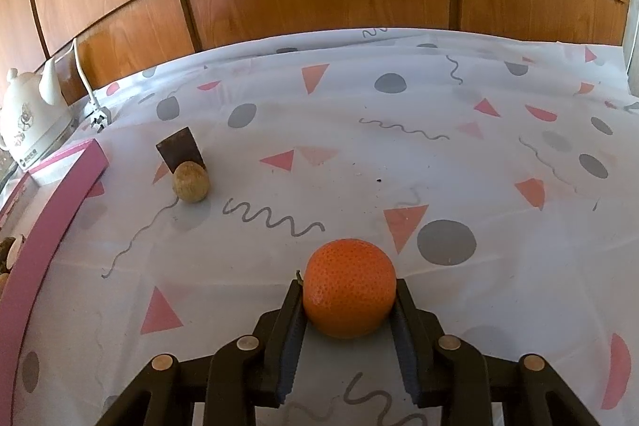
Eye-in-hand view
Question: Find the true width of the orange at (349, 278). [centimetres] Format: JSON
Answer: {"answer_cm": 3.3}

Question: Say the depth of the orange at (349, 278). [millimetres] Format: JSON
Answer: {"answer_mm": 96}

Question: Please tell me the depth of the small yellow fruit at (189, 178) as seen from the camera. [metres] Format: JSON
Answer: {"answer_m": 0.159}

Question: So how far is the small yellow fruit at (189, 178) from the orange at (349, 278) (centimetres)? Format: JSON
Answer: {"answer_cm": 12.4}

